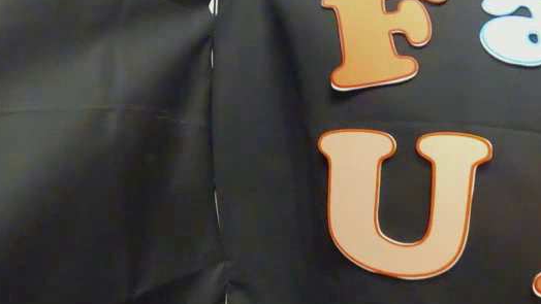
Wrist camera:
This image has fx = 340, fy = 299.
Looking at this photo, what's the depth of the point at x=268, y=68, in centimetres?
82.5
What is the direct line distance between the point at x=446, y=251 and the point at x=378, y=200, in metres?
0.168
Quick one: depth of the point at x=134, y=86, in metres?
0.671
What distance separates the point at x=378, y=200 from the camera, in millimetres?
585
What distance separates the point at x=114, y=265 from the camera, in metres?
0.543
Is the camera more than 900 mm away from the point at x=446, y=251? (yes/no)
no
